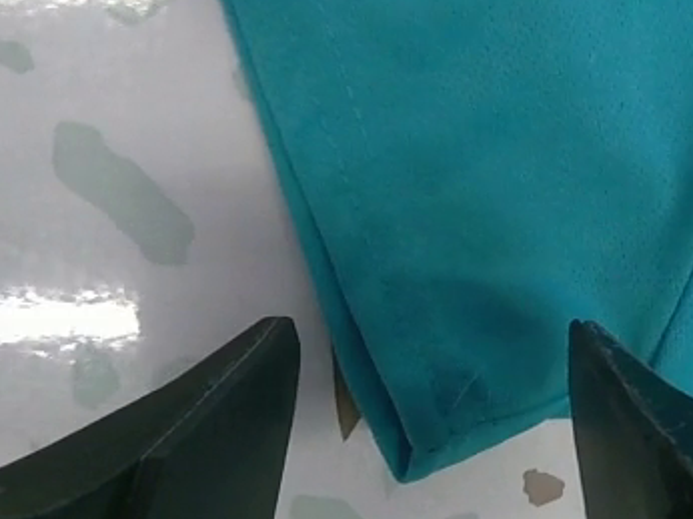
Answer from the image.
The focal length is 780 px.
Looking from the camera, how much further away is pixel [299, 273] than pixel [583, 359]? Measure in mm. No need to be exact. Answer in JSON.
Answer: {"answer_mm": 32}
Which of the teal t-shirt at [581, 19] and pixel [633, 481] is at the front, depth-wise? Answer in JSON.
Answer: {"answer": "pixel [633, 481]"}
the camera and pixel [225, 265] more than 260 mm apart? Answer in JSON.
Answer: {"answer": false}
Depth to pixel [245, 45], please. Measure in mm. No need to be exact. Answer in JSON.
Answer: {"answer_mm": 144}
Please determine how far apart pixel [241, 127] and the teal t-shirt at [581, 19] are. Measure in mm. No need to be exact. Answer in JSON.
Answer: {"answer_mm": 68}
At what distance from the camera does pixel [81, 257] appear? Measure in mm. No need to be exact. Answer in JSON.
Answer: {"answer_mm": 153}
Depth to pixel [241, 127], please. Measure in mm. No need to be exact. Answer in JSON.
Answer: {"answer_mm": 148}
